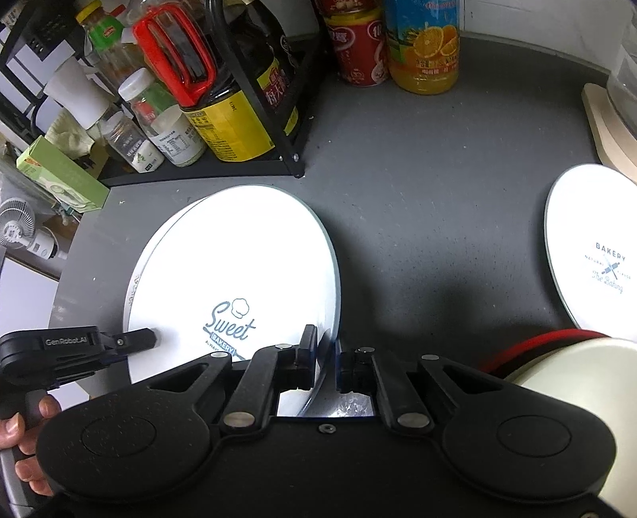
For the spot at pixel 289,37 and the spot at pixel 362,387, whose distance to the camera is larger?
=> spot at pixel 289,37
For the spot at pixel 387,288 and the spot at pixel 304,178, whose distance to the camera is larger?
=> spot at pixel 304,178
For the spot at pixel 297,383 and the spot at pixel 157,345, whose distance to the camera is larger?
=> spot at pixel 157,345
